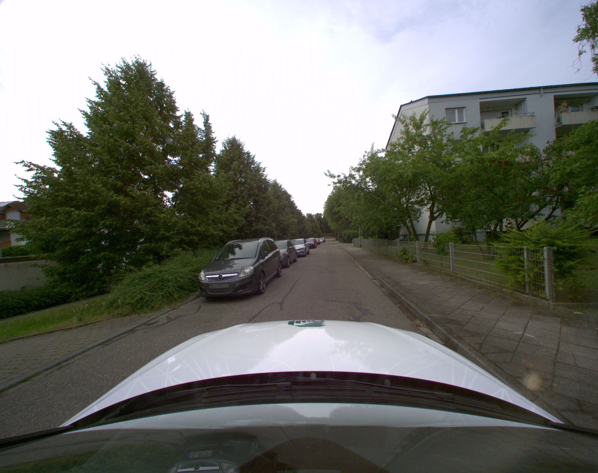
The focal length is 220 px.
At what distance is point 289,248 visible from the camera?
1267 centimetres

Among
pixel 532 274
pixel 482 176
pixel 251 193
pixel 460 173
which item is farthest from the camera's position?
pixel 251 193

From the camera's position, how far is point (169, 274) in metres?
6.37

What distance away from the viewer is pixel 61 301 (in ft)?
37.4

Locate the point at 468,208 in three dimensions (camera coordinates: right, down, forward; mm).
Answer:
(5784, -915, 7815)

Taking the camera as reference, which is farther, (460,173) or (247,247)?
(460,173)

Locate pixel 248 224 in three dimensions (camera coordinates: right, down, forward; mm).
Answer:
(-4552, -881, 18749)

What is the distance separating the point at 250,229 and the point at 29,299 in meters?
12.2

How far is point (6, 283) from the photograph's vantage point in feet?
34.1

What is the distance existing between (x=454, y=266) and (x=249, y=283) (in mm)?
5942

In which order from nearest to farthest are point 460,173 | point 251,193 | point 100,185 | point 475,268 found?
point 475,268 < point 100,185 < point 460,173 < point 251,193

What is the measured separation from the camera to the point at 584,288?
4154 millimetres

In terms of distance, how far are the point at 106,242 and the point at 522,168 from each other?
597 inches

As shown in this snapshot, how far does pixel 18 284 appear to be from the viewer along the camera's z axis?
425 inches

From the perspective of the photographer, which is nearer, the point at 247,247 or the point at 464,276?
the point at 464,276

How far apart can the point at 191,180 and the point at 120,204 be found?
2454 mm

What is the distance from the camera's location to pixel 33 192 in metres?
8.56

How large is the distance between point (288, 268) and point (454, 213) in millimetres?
7630

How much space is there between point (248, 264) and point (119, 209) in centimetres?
563

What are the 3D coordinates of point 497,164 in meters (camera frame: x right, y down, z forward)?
(6.29, -2.26, 7.26)

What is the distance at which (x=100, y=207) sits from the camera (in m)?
7.47

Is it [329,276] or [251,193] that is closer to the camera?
[329,276]

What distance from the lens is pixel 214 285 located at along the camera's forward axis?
18.5 ft
